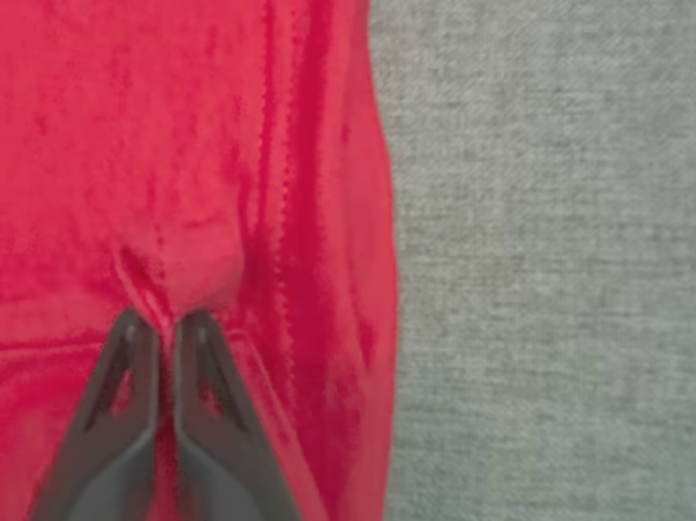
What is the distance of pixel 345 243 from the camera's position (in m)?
0.115

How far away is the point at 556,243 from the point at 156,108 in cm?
6.8

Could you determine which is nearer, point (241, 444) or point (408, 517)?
point (241, 444)

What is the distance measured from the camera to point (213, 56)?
120 millimetres

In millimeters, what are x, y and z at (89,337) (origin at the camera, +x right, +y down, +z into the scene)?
(-44, 14, 114)

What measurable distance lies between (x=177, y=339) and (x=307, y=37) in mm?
56

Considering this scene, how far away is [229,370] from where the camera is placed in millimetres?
89

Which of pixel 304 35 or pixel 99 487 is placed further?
pixel 304 35

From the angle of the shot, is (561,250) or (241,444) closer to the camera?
(241,444)

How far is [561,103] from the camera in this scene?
0.403 feet

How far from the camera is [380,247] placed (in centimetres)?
11.7

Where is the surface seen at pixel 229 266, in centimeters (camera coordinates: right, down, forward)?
(-1.9, 0.1, 11.2)

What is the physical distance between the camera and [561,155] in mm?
122

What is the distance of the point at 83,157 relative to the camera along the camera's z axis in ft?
0.390

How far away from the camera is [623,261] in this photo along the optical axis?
120 mm

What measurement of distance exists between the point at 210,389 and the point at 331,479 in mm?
32

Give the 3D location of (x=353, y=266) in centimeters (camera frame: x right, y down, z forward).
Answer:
(0.1, 0.1, 11.5)

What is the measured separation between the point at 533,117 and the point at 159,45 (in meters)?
0.063

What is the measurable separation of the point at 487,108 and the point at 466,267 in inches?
1.03

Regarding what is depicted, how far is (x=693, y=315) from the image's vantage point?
0.391 feet
